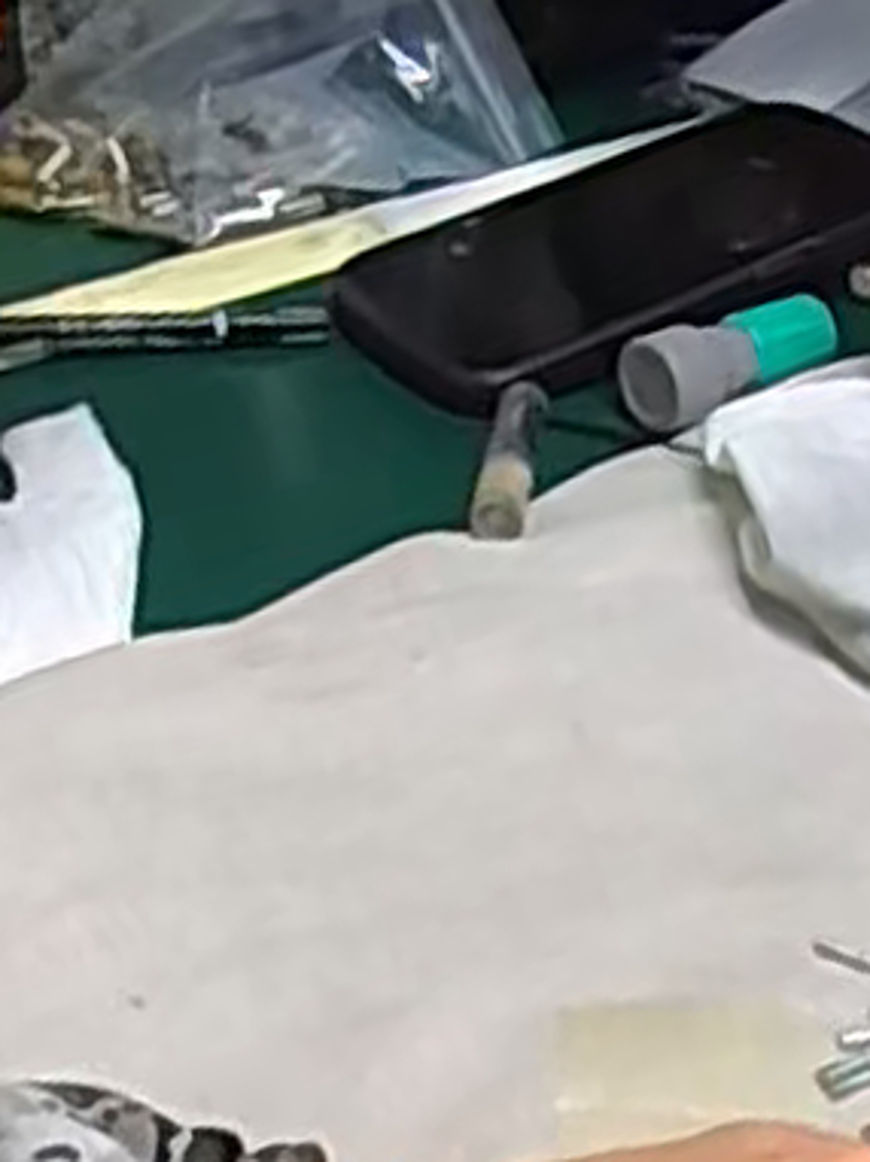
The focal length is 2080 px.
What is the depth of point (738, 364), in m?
0.538
